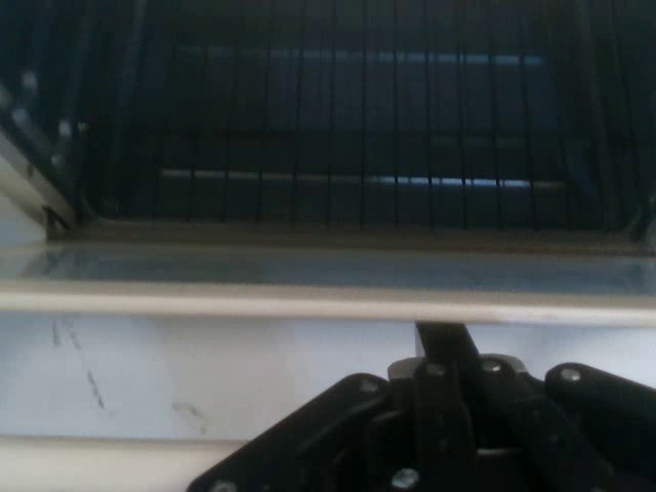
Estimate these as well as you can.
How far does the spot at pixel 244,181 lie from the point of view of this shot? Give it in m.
0.458 m.
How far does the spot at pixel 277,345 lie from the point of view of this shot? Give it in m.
0.428 m.
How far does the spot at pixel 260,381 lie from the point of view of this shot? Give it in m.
0.419 m.
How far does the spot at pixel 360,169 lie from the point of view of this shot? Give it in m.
0.463 m.
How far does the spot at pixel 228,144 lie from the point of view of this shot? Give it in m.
0.465 m.
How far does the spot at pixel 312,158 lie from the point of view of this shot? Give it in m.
0.464 m.
